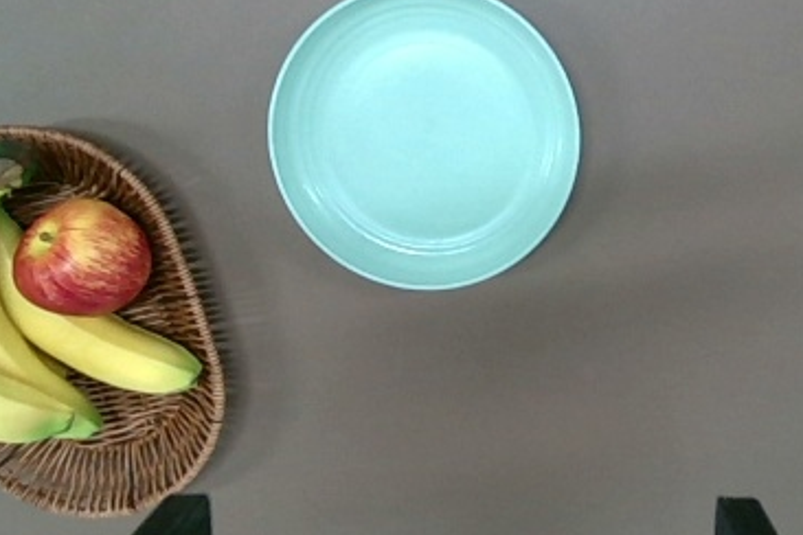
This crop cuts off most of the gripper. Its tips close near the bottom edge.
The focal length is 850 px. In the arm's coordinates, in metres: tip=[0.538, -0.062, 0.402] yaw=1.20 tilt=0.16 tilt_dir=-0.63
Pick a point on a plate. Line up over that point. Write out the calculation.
Plate: at (426, 132)
Where the gripper would land: (528, 142)
Gap right in the image ~ -0.067 m
Gap up in the image ~ 0.006 m
Image right, in the arm's axes = (cos(yaw), sin(yaw)) = (cos(1.20), sin(1.20)) = (0.362, 0.932)
Image up, in the arm's axes = (-sin(yaw), cos(yaw)) = (-0.932, 0.362)
Move = gap right * image right + gap up * image up = -0.067 * (0.362, 0.932) + 0.006 * (-0.932, 0.362) = (-0.030, -0.060) m
New position = tip + move = (0.538, -0.062) + (-0.030, -0.060) = (0.508, -0.122) m
Distance to move = sqrt((-0.030)**2 + (-0.060)**2) = 0.067 m
Lined up already (within 0.02 m)? 0.067 >= 0.02, so no
